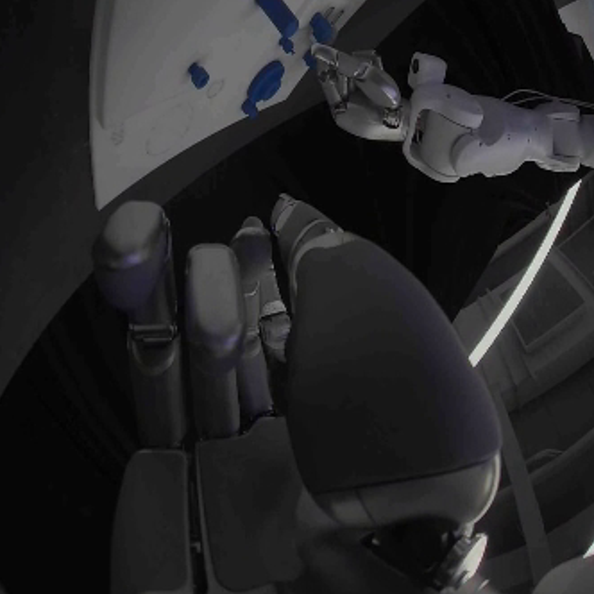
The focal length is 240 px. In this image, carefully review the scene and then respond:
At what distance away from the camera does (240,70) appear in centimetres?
22.2

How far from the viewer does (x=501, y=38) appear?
54.6cm

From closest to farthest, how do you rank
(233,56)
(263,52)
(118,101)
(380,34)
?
1. (118,101)
2. (233,56)
3. (263,52)
4. (380,34)

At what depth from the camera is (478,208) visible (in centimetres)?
91.5

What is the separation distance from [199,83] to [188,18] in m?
0.048

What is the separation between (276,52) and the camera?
9.46 inches

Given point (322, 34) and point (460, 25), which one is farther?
point (460, 25)

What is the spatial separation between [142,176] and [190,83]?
12.0 centimetres

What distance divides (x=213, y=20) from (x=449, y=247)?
115.3cm

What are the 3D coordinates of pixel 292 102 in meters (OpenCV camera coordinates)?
(-0.016, -0.356, 0.482)

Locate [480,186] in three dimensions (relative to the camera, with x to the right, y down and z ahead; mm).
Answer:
(853, -399, 869)

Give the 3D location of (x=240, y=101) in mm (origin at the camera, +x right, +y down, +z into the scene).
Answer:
(-82, -214, 284)

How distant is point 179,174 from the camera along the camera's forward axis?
1.053 ft

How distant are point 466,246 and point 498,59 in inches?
30.08

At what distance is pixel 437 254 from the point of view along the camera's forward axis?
972 millimetres

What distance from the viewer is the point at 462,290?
1078 millimetres

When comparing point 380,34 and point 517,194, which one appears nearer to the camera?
point 380,34

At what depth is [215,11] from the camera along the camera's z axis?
0.112 meters

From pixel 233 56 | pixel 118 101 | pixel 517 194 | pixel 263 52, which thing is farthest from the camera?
pixel 517 194

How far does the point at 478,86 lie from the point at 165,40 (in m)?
1.218

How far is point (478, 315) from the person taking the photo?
6.533ft

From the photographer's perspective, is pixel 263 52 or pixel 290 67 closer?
pixel 263 52

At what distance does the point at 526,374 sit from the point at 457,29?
220.1 centimetres
